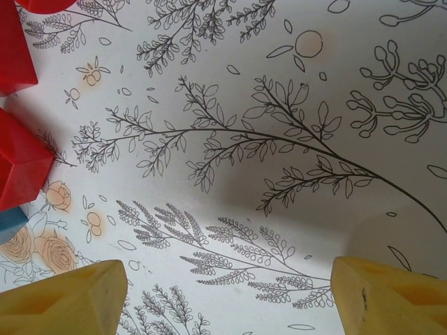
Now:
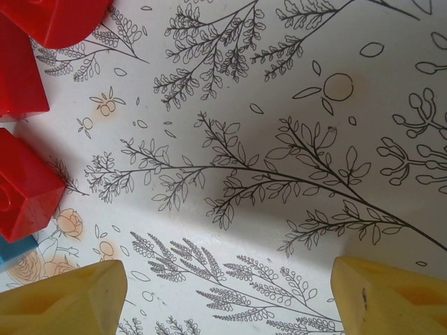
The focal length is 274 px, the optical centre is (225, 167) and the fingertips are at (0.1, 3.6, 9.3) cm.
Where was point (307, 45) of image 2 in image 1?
[279, 4]
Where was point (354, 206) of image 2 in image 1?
[327, 161]
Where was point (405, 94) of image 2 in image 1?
[371, 47]
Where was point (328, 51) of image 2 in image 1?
[298, 10]
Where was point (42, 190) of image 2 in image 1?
[29, 158]
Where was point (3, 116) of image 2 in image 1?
out of view
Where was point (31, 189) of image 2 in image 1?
[18, 157]
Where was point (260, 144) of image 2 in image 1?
[238, 104]
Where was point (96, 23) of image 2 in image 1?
out of view
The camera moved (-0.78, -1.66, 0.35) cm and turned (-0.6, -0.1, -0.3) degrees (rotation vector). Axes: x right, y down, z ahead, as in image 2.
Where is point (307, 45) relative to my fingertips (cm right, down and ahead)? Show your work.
In image 1: (279, 4)
Lens distortion: small
Without the rotation = (279, 4) rotated by (0.6, 0.1, 0.3) degrees = (281, 0)
Parallax in y = 0 - 45 = -45 px
Pixels from centre = 0 - 167 = -167 px
Depth = (focal length * move down - pixels from centre * move ahead) / parallax = (274 * (-1.66) - (-167) * 0.35) / (-45) = (-454.84 - (-58.45)) / (-45) = -396.39 / (-45) = 8.8 cm
Right of the camera = (x - centre x) * depth / focal length = (307 - 225) * 8.8 / 274 = 2.6 cm
Down from the camera = (y - centre y) * depth / focal length = (45 - 167) * 8.8 / 274 = -3.9 cm
From the fingertips = (right, down, depth) - fingertips = (2.6, -3.9, 8.8) - (0.1, 3.6, 9.3) = (2.5, -7.5, -0.5) cm
Would the fingertips close on that exact spot? no
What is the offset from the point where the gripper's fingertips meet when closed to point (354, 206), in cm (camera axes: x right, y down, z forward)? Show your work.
In image 1: (327, 161)
Lens distortion: small
Without the rotation = (327, 161) rotated by (0.6, 0.1, 0.3) degrees = (328, 159)
Parallax in y = 159 - 206 = -47 px
Pixels from centre = 159 - 167 = -8 px
Depth = (focal length * move down - pixels from centre * move ahead) / parallax = (274 * (-1.66) - (-8) * 0.35) / (-47) = (-454.84 - (-2.8)) / (-47) = -452.04 / (-47) = 9.6 cm
Right of the camera = (x - centre x) * depth / focal length = (354 - 225) * 9.6 / 274 = 4.5 cm
Down from the camera = (y - centre y) * depth / focal length = (206 - 167) * 9.6 / 274 = 1.4 cm
From the fingertips = (right, down, depth) - fingertips = (4.5, 1.4, 9.6) - (0.1, 3.6, 9.3) = (4.4, -2.2, 0.3) cm
Would the fingertips close on that exact spot? maybe
